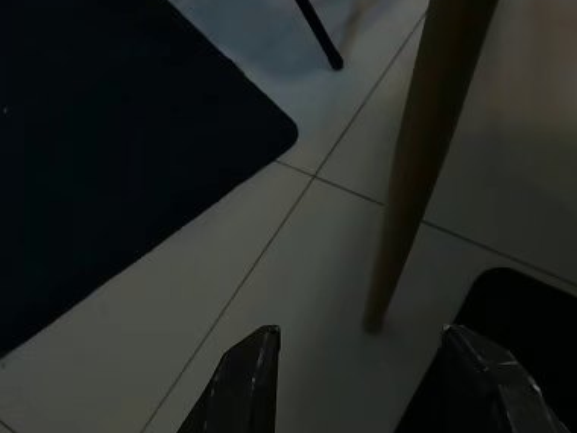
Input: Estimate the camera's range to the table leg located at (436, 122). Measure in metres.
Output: around 0.482m
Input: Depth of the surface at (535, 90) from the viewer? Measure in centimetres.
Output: around 93.2cm
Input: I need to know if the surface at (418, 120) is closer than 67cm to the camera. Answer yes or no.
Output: yes
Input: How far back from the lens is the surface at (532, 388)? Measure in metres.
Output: around 0.080m
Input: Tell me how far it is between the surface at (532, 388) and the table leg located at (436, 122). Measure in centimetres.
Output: around 42.2cm
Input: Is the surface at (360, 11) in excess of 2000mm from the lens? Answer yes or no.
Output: no
